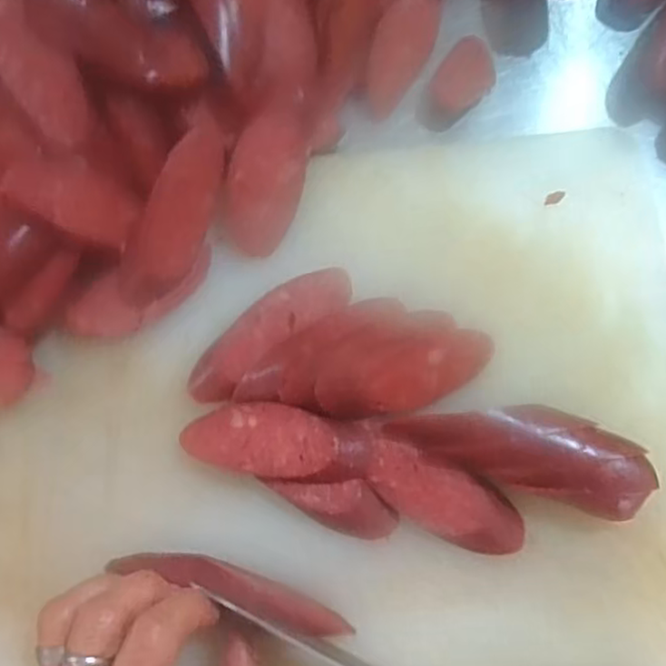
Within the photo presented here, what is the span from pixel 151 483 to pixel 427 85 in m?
0.29

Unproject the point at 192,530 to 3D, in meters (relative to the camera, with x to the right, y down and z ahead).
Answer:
(-0.069, 0.097, 0.328)

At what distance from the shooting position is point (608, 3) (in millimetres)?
436

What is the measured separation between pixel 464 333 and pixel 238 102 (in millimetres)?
174

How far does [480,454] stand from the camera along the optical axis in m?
0.31

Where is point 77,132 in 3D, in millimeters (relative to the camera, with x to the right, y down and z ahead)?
(-130, -102, 338)

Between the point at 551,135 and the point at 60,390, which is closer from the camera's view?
the point at 60,390

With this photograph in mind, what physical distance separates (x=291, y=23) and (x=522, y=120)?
0.15 m

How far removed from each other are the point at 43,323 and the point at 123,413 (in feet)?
0.21

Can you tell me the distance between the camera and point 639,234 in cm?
37.1

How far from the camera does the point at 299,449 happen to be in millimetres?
324

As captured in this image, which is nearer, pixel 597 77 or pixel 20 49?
pixel 20 49

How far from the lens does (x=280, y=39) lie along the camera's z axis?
37.5cm

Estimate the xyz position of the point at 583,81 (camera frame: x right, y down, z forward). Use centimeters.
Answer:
(16.1, -16.2, 42.7)

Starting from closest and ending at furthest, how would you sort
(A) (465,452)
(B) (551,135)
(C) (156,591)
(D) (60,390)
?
(C) (156,591) → (A) (465,452) → (D) (60,390) → (B) (551,135)

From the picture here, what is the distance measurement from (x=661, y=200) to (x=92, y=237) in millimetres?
345

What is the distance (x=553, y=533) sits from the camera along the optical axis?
0.34m

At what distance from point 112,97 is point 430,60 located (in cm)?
20.6

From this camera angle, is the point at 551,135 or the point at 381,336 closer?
the point at 381,336

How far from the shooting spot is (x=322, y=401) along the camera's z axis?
1.060 feet

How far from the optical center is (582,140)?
397 mm

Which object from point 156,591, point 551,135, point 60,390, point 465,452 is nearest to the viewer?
point 156,591

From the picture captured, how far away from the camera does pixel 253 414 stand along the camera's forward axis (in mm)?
332
